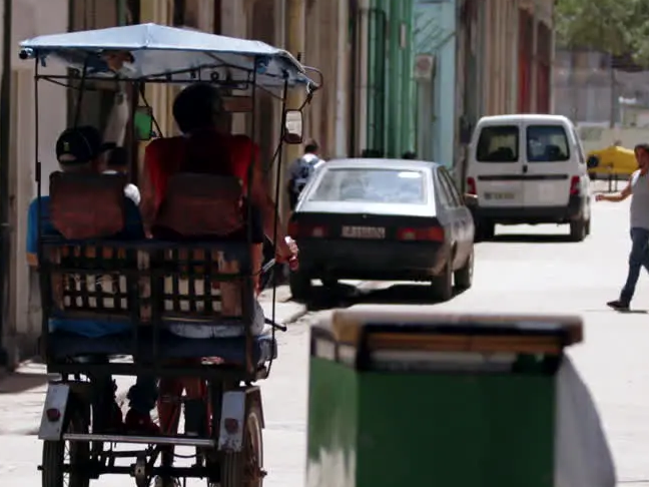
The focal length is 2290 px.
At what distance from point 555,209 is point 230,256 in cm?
2520

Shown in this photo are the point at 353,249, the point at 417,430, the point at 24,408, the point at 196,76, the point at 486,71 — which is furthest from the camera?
the point at 486,71

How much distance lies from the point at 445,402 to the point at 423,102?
3790 centimetres

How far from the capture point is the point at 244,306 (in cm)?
906

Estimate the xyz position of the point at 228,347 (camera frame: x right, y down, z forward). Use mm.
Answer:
(-382, 414, 9146)

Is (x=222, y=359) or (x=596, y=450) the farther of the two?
(x=222, y=359)

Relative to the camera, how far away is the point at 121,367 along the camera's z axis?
9158 millimetres

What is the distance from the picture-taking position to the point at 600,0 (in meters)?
75.9

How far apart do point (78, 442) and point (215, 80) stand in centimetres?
213

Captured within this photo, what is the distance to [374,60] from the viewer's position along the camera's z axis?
1422 inches

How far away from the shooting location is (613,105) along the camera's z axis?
76.6 m

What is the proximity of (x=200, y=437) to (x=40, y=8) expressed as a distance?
10.0 meters

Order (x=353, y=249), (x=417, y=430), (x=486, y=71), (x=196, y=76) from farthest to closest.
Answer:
1. (x=486, y=71)
2. (x=353, y=249)
3. (x=196, y=76)
4. (x=417, y=430)

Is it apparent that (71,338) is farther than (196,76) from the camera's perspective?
No

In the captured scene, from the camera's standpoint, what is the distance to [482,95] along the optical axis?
1940 inches

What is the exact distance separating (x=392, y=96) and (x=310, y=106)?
291 inches

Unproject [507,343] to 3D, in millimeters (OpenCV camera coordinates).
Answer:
(425, 232, 5311)

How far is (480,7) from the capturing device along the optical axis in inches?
1902

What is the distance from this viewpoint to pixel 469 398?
5.30m

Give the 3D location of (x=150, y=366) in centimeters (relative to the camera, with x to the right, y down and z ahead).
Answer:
(-69, 49, 914)

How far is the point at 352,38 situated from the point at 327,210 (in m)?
12.1

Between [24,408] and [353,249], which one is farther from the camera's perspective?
[353,249]

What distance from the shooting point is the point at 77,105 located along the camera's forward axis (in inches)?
429
